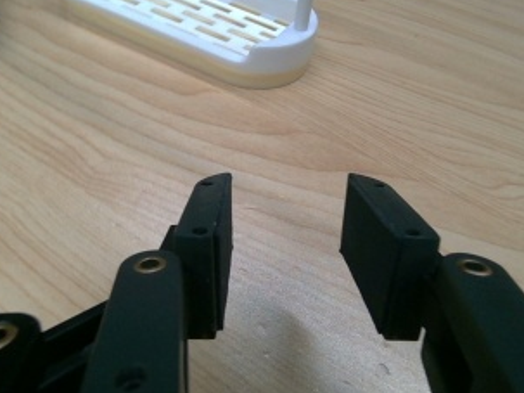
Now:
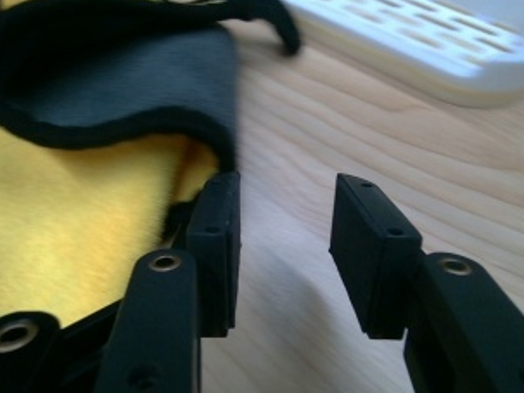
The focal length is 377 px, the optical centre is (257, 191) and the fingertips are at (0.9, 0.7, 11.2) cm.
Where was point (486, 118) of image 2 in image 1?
[266, 96]
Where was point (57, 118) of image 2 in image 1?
out of view
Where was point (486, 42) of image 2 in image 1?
[265, 34]
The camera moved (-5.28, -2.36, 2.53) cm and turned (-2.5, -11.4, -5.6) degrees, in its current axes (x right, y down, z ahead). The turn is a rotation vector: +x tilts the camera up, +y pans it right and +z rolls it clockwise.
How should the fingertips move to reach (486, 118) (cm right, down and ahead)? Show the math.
Same point in image 1: (266, 96)
Lens distortion: small
Corrected for the turn = (266, 96) rotated by (2.5, 11.4, 5.6) degrees = (353, 81)
Parallax in x = 353 - 486 = -133 px
Pixels from centre = 353 - 257 = 96 px
Depth = (focal length × move right - pixels from centre × move ahead) / parallax = (377 × (-5.28) - 96 × 2.53) / (-133) = (-1990.56 - 242.88) / (-133) = -2233.44 / (-133) = 16.8 cm
Right of the camera = (x - centre x) × depth / focal length = (486 - 257) × 16.8 / 377 = 10.2 cm
Down from the camera = (y - centre y) × depth / focal length = (118 - 191) × 16.8 / 377 = -3.3 cm
From the fingertips = (right, down, depth) - fingertips = (10.2, -3.3, 16.8) - (0.9, 0.7, 11.2) = (9.3, -4.0, 5.6) cm
If I closed now, would that point be between the fingertips? no
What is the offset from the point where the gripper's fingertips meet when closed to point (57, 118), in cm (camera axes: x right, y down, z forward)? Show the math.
Same point in image 1: out of view, so can't triangulate
Depth ≈ 9.3 cm
Right of the camera = (x - centre x) × depth / focal length = (57 - 257) × 9.3 / 377 = -4.9 cm
Down from the camera = (y - centre y) × depth / focal length = (118 - 191) × 9.3 / 377 = -1.8 cm
From the fingertips = (right, down, depth) - fingertips = (-4.9, -1.8, 9.3) - (0.9, 0.7, 11.2) = (-5.8, -2.5, -1.9) cm
If I closed now, would that point be between the fingertips? no
